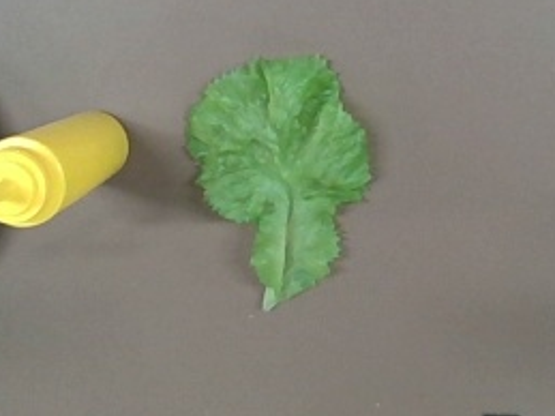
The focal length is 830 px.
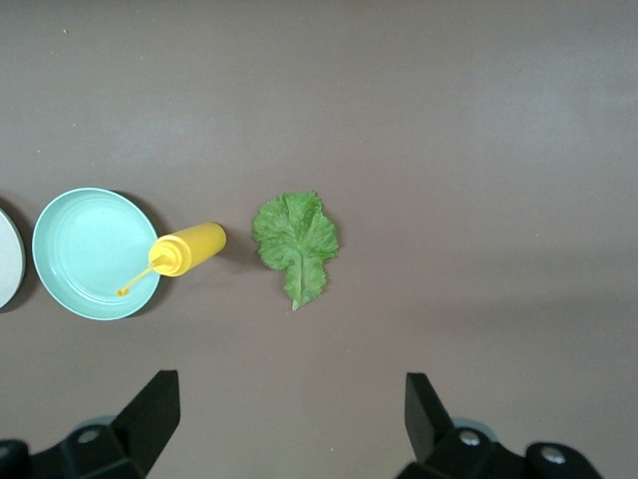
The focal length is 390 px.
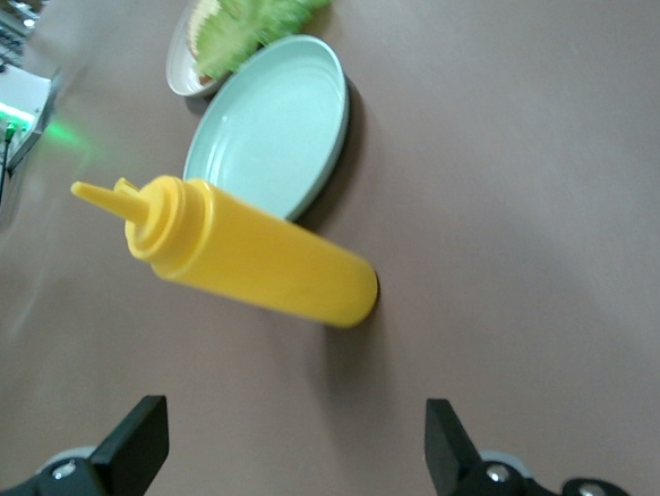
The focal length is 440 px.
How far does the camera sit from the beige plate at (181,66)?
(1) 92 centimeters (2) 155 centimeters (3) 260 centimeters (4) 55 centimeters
(4)
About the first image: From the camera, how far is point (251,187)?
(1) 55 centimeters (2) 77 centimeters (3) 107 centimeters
(1)
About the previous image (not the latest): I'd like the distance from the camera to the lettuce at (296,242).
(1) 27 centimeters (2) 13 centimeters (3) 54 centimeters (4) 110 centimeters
(3)
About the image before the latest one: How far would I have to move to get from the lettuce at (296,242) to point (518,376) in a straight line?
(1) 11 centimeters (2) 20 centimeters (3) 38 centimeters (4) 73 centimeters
(3)
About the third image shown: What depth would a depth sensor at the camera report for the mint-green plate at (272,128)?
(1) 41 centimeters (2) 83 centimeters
(1)
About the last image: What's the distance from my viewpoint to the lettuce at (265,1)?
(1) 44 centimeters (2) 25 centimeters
(1)
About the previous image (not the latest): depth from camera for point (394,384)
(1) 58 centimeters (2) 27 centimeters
(1)
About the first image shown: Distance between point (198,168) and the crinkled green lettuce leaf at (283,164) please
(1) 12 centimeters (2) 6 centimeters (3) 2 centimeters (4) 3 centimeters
(2)
